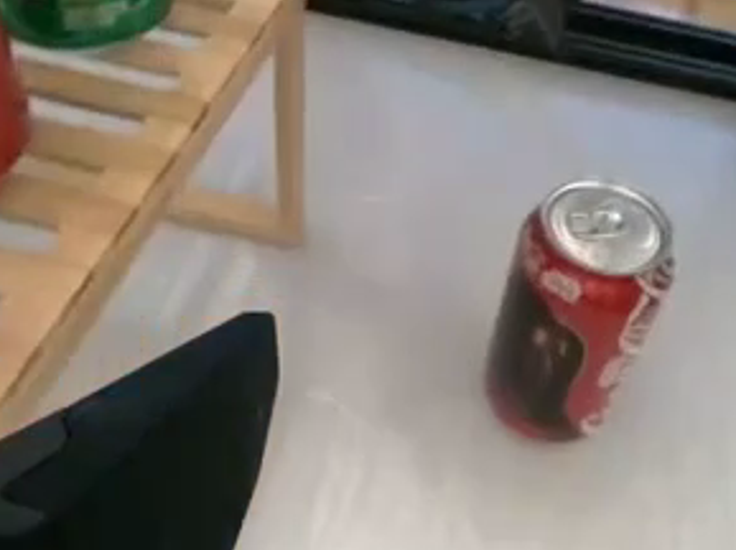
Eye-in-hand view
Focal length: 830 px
Teleop here, how wide is the red can so I can set the jaws? Answer: 61 millimetres
Please tell me the depth of the red can as seen from the camera. Answer: 322 millimetres
